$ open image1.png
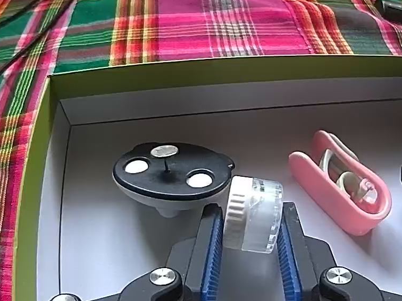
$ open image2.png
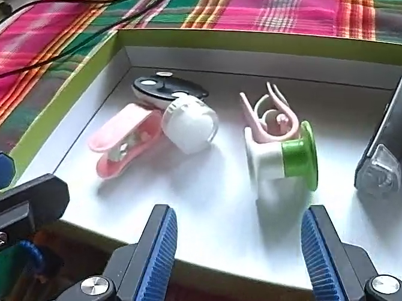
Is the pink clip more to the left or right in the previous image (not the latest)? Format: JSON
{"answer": "right"}

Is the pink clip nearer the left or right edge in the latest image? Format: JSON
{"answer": "left"}

